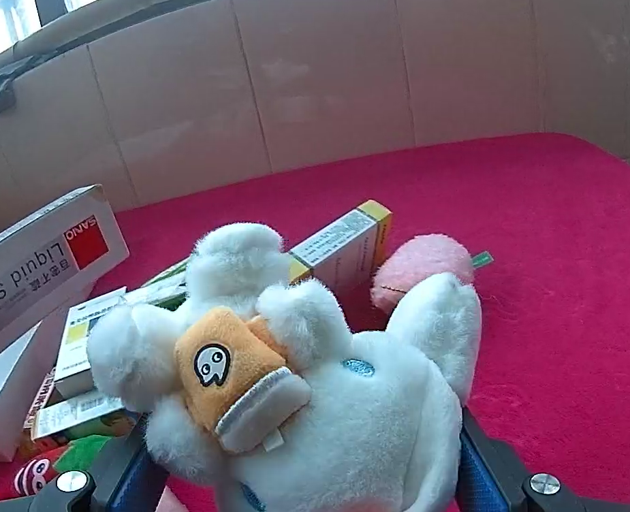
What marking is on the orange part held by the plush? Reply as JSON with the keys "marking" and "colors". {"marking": "small cartoon figure", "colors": ["white", "black"]}
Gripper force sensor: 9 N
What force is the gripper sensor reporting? The gripper sensor is reporting a force of 9 N.
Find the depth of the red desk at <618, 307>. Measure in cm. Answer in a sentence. In this image, the depth of the red desk at <618, 307> is roughly 23.4 cm.
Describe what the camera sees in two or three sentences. A fluffy white plush toy holding an orange item is up close between the dark jaws of a gripper. Behind it, several cardboard boxes and a fuzzy pink toy lie on a bright pinkish-red surface. A pale wall with vertical seams runs across the back.
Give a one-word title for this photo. Plushie
